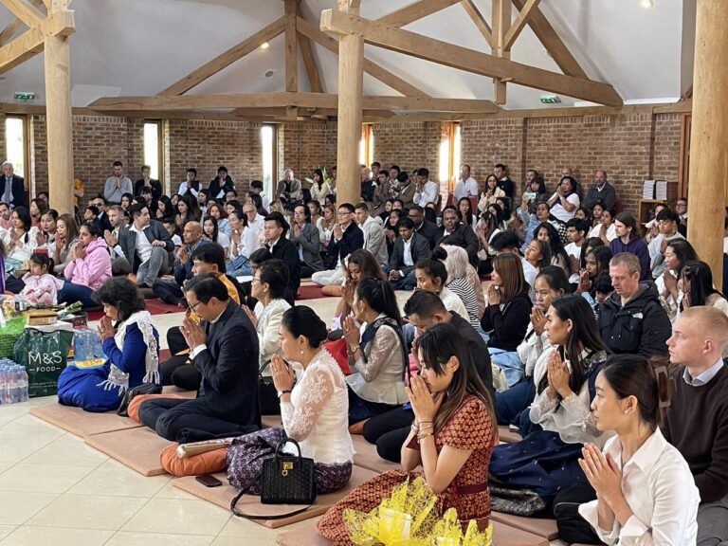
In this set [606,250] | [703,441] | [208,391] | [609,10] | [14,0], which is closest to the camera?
[703,441]

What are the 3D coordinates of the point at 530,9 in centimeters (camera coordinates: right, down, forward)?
(229, -361, 1337)

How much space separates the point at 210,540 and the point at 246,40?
13901 millimetres

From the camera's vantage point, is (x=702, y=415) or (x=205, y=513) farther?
(x=205, y=513)

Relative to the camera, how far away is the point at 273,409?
601 cm

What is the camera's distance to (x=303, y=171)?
20.8m

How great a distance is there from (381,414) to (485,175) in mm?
13169

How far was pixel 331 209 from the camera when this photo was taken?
43.1 feet

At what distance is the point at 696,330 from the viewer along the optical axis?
12.1ft

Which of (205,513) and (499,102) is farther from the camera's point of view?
(499,102)

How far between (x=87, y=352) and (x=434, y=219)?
26.5 feet

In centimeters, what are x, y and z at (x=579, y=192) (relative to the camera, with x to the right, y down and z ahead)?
(364, -135, 1641)

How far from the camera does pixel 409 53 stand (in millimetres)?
11703

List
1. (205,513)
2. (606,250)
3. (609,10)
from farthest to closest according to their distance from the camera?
(609,10) > (606,250) > (205,513)

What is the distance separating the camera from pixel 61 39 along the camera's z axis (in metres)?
11.1

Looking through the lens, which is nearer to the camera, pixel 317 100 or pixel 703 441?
pixel 703 441

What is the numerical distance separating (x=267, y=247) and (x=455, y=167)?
34.4 feet

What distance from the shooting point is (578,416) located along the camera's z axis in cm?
422

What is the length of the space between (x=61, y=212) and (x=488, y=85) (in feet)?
27.1

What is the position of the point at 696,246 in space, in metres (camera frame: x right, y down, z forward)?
(2.40, -0.19, 7.04)

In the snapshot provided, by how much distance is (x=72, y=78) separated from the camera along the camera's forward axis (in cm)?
1612

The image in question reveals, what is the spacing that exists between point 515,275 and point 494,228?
7207 mm

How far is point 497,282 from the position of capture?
245 inches
